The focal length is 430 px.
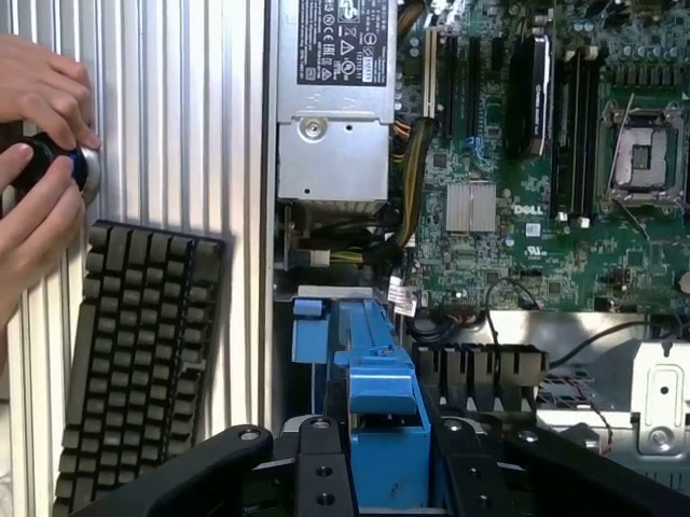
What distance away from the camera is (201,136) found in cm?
41.4

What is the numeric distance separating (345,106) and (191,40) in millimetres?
257

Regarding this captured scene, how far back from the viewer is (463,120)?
38.6 cm

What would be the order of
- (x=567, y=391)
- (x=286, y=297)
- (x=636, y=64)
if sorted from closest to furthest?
(x=286, y=297), (x=567, y=391), (x=636, y=64)

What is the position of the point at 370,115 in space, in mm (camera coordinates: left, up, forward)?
(-15, 84, 240)

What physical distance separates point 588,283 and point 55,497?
57.1 centimetres

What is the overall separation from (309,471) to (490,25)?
0.418 m

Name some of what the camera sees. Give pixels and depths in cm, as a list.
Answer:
- motherboard (507, 260): 39.2 cm

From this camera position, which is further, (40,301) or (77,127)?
(40,301)

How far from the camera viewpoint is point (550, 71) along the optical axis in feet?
1.030

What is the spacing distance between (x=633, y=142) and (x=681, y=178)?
0.056 m

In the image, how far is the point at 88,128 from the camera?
0.403m

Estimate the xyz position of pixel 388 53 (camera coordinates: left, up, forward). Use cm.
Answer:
(-2.5, 11.9, 23.8)

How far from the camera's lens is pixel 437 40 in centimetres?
37.5

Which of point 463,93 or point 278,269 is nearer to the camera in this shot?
point 278,269

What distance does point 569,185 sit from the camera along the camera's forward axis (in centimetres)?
36.3

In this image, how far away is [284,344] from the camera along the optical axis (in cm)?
29.0

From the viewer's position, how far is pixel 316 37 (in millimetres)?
238
